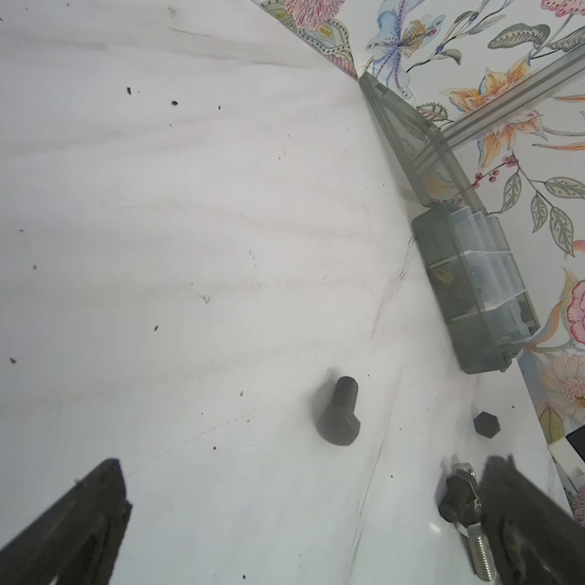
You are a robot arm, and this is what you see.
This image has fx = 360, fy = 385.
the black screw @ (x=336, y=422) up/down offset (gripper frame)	Down: 9 cm
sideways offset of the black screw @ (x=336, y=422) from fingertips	Right: 2 cm
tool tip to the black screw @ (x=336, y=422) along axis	10 cm
